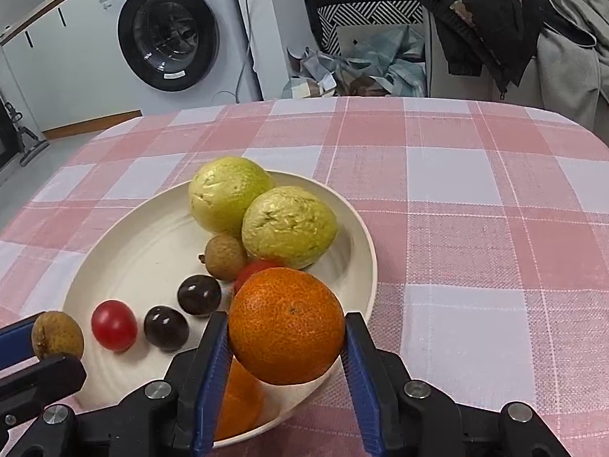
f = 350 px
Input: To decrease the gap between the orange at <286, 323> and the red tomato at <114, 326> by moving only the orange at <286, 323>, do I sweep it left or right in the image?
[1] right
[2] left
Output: 2
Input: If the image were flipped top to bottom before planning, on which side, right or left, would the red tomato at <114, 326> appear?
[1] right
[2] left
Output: 2
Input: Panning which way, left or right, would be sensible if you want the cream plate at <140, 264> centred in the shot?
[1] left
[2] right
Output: 1
